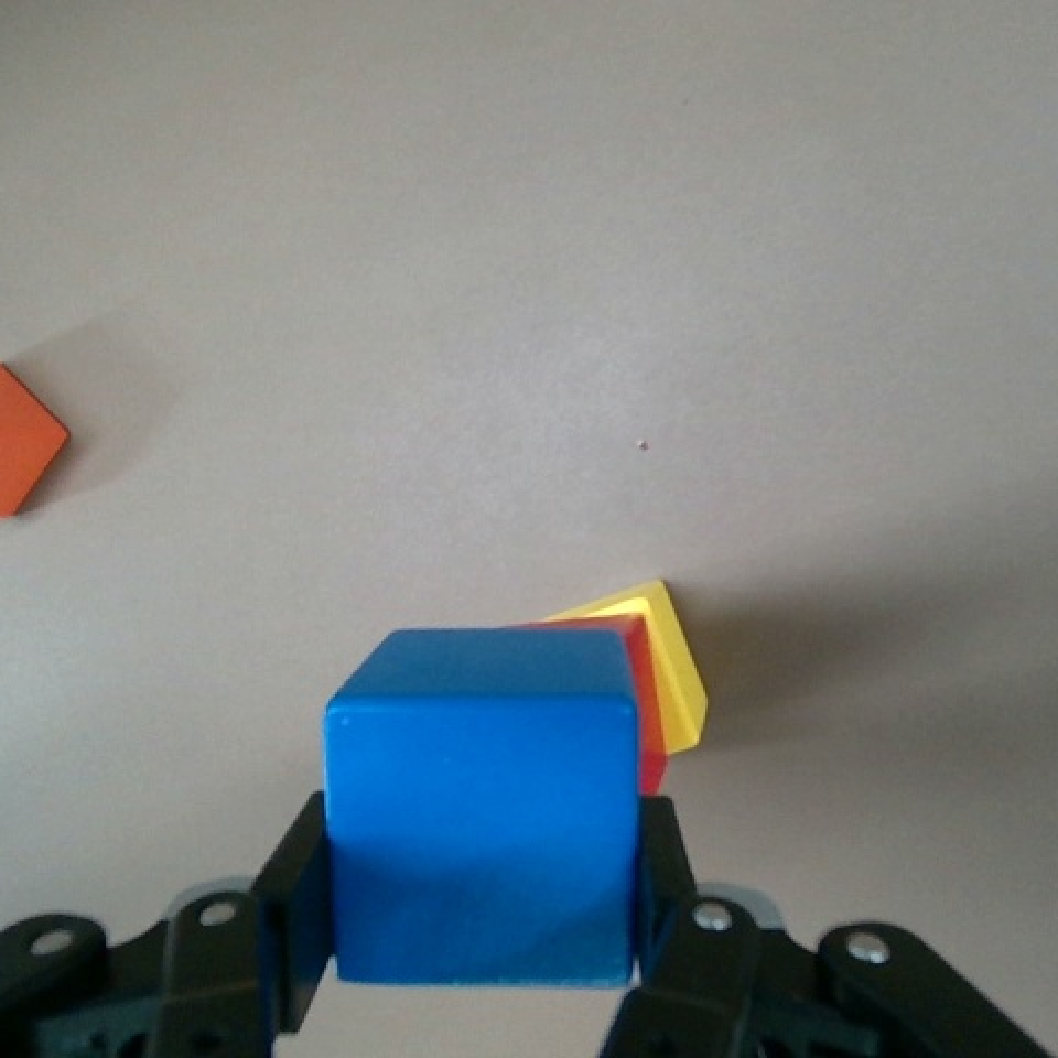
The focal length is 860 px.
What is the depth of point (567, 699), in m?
0.138
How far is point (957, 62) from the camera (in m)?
0.279
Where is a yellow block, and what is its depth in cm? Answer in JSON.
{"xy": [675, 673], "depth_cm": 26.5}
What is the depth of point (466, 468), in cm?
32.8
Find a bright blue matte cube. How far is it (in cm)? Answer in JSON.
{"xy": [481, 743], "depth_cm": 13.8}
